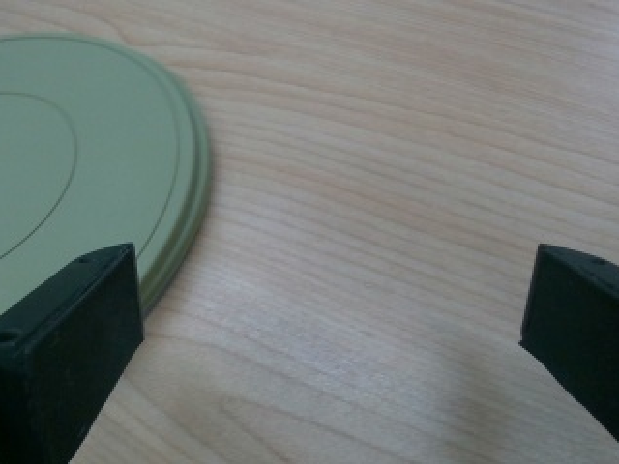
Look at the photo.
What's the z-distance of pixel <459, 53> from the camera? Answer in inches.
7.2 in
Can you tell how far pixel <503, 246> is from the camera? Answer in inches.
5.3 in
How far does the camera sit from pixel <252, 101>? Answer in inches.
6.7 in
